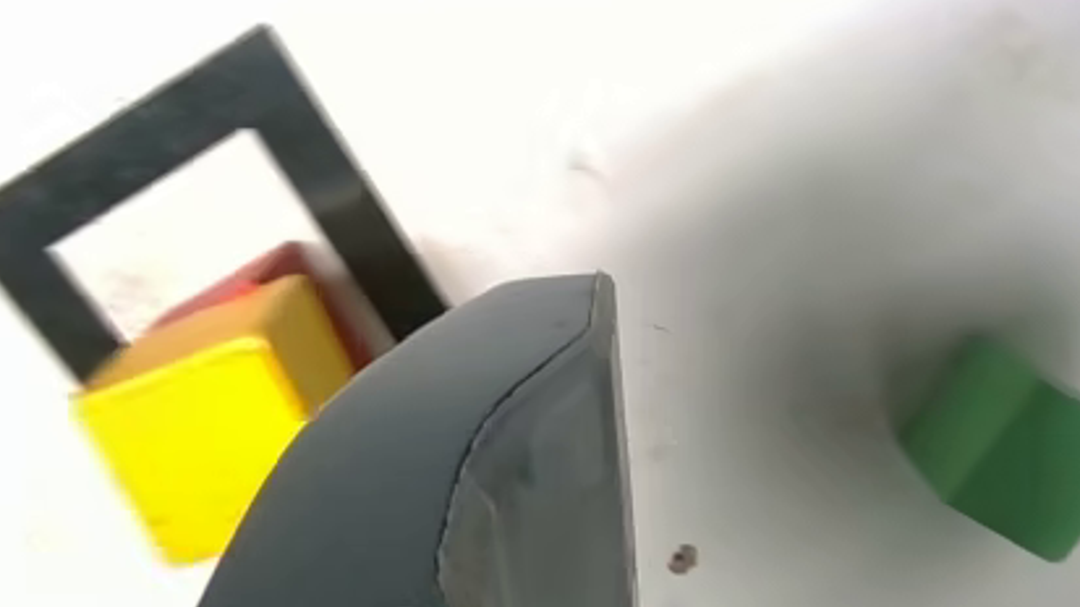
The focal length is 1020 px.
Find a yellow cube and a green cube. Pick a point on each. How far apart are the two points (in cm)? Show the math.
Yellow cube: at (197, 406), depth ≈ 19.5 cm
Green cube: at (1010, 446), depth ≈ 25.6 cm
Difference across the image ≈ 18.0 cm
Depth difference = 25.6 - 19.5 = 6.1 cm
Total distance = sqrt(difference across the image^2 + depth difference^2) = sqrt(18.0^2 + 6.1^2) = 19.0 cm
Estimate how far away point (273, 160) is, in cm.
25.5
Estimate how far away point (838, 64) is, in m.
0.257
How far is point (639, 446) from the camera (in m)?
0.292
